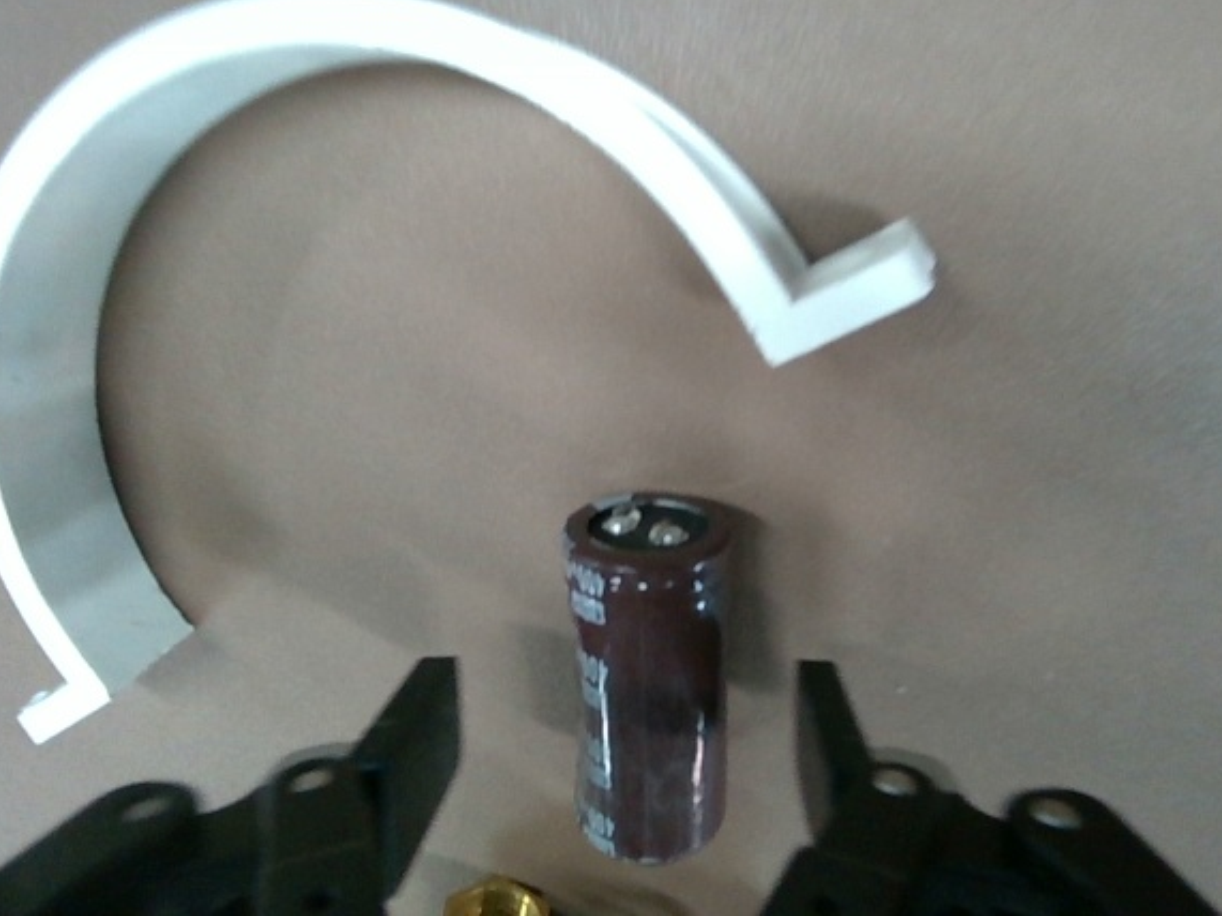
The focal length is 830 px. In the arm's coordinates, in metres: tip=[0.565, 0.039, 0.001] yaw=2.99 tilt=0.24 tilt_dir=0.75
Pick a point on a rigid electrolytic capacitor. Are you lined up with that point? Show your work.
Rigid electrolytic capacitor: at (649, 677)
Going straight down, the gripper lands at: (624, 725)
Offset right in the image ≈ 0.009 m
Offset up in the image ≈ 0.024 m
Image right, in the arm's axes = (cos(yaw), sin(yaw)) = (cos(2.99), sin(2.99)) = (-0.989, 0.151)
Image up, in the arm's axes = (-sin(yaw), cos(yaw)) = (-0.151, -0.989)
Move = offset right · image right + offset up · image up = 0.009 · (-0.989, 0.151) + 0.024 · (-0.151, -0.989) = (-0.013, -0.022) m
Goal = tip + move = (0.565, 0.039) + (-0.013, -0.022) = (0.552, 0.017) m
Length of the move = √((-0.013)² + (-0.022)²) = 0.026 m
Lined up (within 0.02 m)? 0.026 ≥ 0.02, so no
